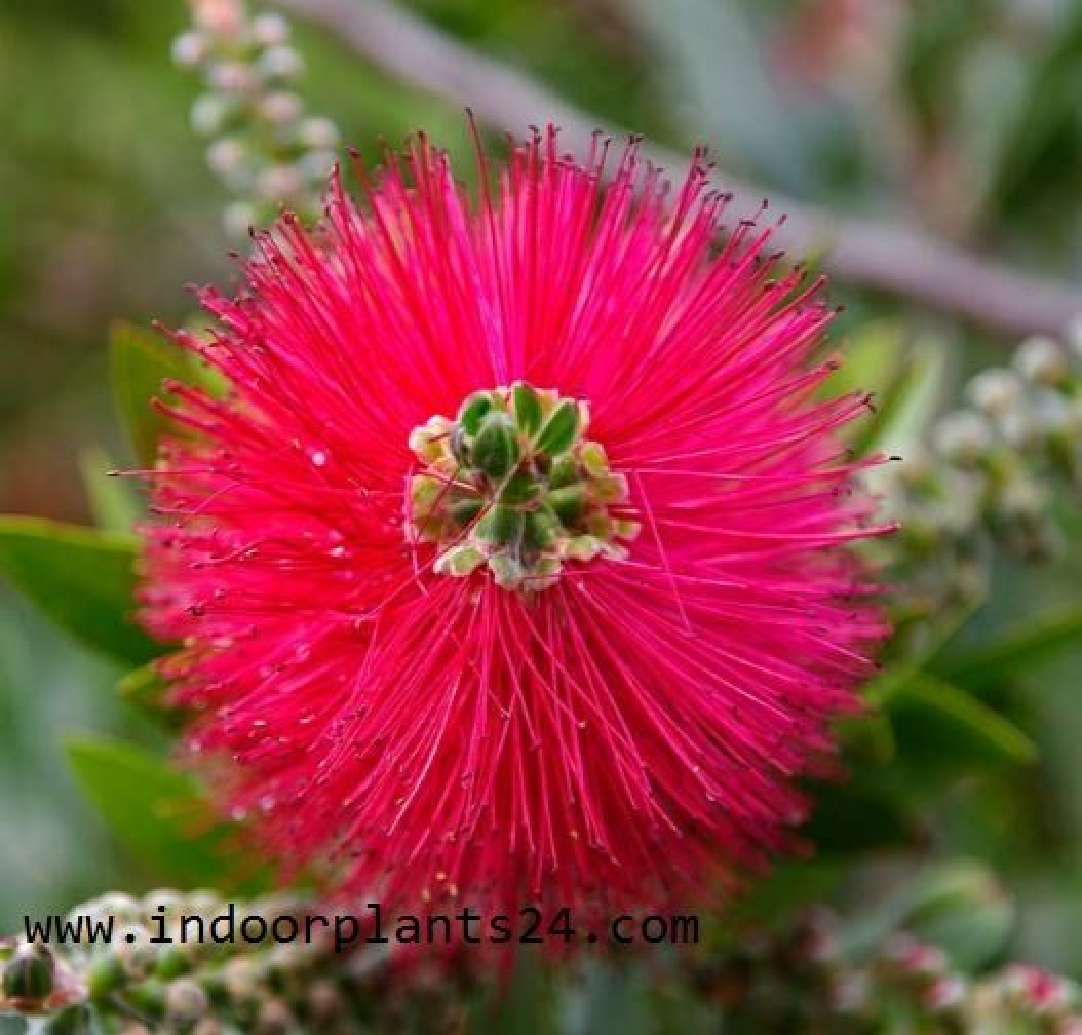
The flower center near (516,489) and the pink bottlebrush flower near (514,537) sit about 0.4cm from each other.
The estimated width of the narrow lance-shaped leaf near (150,810) is 0.8cm.
The breadth of the flower center is about 1.8cm.
Edge to edge, the pink bottlebrush flower spans 5.7cm.
The narrow lance-shaped leaf near (150,810) lies at a distance from the green leaf near (939,914) of about 7.3cm.
The green leaf near (939,914) measures 0.9cm across.
